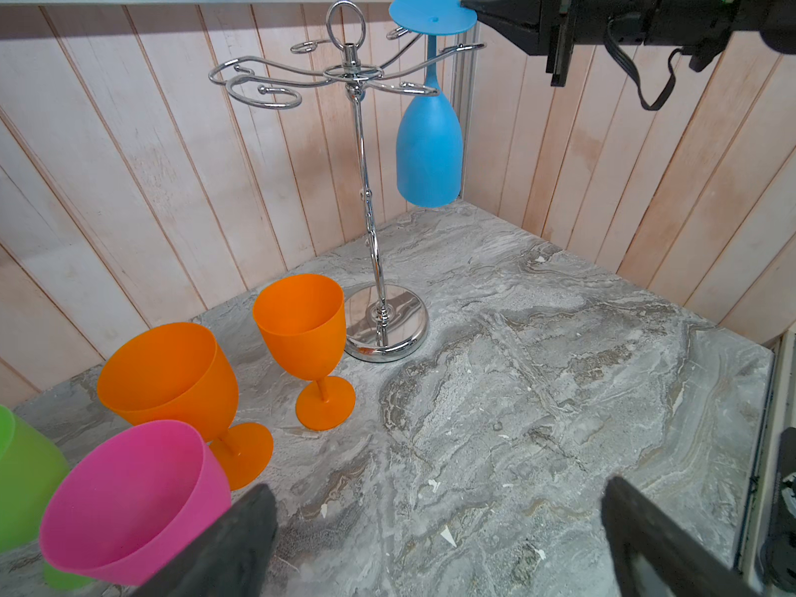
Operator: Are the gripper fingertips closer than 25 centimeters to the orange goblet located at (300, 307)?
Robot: no
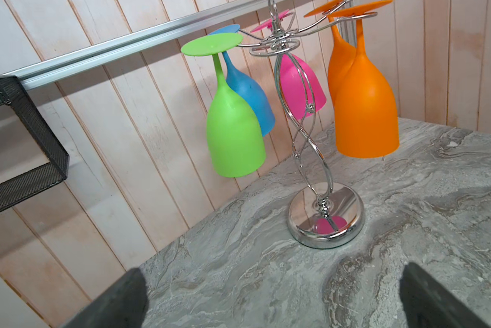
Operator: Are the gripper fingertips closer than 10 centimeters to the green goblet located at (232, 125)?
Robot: no
